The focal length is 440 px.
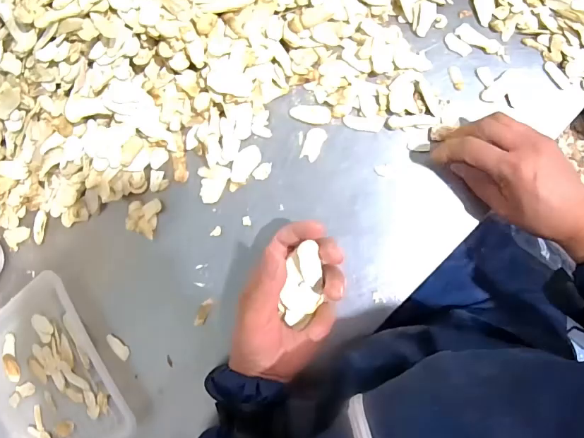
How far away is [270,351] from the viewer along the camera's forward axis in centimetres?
35.7

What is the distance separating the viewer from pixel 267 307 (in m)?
0.342

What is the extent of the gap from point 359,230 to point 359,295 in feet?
0.201

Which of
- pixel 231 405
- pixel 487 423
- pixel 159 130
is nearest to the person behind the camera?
pixel 487 423

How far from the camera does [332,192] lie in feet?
1.333

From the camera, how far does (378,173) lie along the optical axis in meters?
0.398

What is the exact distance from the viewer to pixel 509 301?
1.446ft

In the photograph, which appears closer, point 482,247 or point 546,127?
point 546,127

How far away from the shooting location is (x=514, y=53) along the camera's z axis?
38.0 centimetres

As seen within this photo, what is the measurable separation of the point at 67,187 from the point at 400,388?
0.390 m

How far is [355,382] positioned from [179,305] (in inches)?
7.52

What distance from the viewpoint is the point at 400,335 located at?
0.360 m

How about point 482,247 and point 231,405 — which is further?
point 482,247

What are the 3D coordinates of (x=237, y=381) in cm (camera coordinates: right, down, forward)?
(-5.0, 14.0, 36.0)

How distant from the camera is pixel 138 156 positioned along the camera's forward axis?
419mm

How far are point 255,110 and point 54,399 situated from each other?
0.400 meters

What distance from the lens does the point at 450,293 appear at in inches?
17.26

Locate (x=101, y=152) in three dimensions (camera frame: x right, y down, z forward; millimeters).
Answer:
(-179, -67, 380)

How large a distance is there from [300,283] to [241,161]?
0.136 meters

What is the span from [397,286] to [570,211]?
0.173 meters

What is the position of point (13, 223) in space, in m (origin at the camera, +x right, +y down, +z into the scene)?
(-0.339, -0.007, 0.451)

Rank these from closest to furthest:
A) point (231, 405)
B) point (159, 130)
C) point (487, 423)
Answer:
1. point (487, 423)
2. point (231, 405)
3. point (159, 130)
